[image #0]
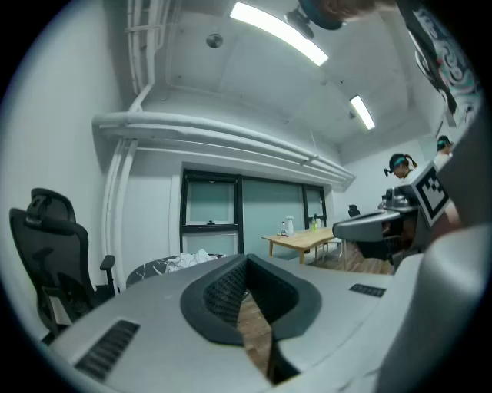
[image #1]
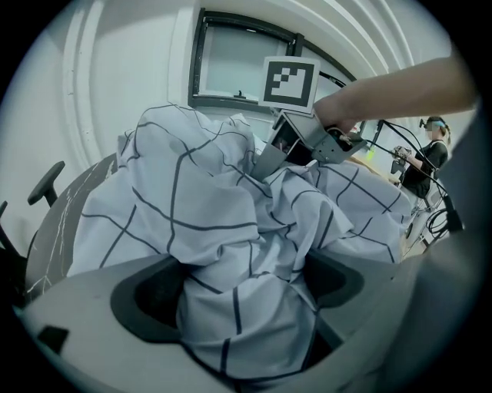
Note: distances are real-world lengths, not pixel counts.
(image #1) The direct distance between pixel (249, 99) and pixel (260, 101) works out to 1.1 m.
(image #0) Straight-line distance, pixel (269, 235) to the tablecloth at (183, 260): 1.8 m.
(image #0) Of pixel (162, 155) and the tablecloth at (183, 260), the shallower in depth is the tablecloth at (183, 260).
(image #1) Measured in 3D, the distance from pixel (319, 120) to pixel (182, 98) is 0.9 m.
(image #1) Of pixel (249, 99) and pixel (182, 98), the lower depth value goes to pixel (182, 98).
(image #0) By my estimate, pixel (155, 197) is 1.2 m from the camera.
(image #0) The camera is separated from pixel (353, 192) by 3.0 m.
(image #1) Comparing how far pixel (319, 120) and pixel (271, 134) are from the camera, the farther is pixel (271, 134).
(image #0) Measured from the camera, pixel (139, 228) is 1.0 m away.
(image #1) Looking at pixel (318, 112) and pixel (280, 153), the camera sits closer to pixel (318, 112).
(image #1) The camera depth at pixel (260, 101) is 0.1 m.
